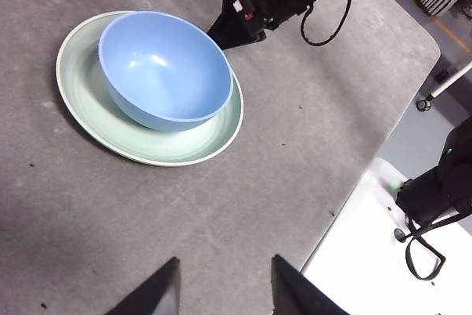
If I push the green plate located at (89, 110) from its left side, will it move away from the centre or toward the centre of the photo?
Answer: Toward the centre
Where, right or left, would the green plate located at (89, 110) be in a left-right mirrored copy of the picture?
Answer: Right
